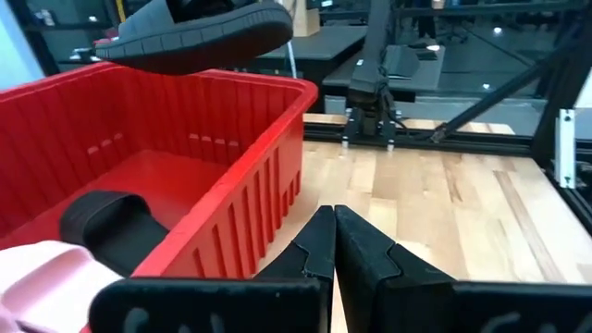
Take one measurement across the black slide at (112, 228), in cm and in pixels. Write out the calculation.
Actual size ≈ 10.1 cm
Endpoints: (95, 257), (133, 194)
Size in the image = √((133 − 95)² + (257 − 194)²) = 74 px
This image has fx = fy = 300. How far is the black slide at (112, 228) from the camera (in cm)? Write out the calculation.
Distance = focal length × actual size / size in the image = 300 × 10.1 / 74 = 40.9 cm
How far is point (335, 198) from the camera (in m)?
0.569
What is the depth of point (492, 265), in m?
0.418
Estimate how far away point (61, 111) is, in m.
0.520
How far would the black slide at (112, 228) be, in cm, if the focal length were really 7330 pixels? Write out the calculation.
Distance = focal length × actual size / size in the image = 7330 × 10.1 / 74 = 1000.4 cm
